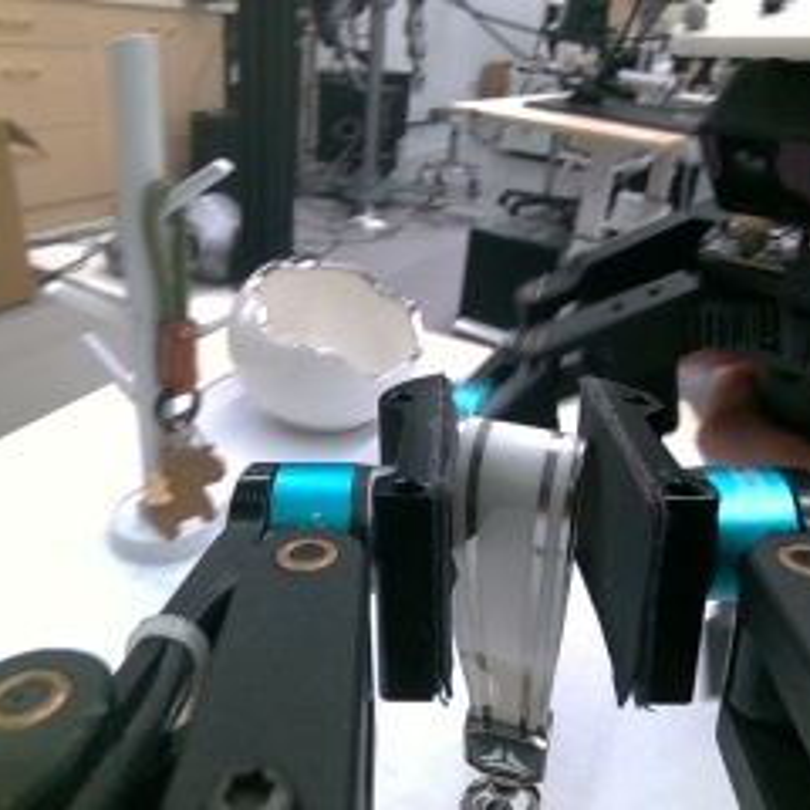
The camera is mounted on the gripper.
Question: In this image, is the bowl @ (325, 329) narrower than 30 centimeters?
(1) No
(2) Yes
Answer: 2

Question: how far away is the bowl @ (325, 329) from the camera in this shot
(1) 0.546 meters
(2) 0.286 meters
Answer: 1

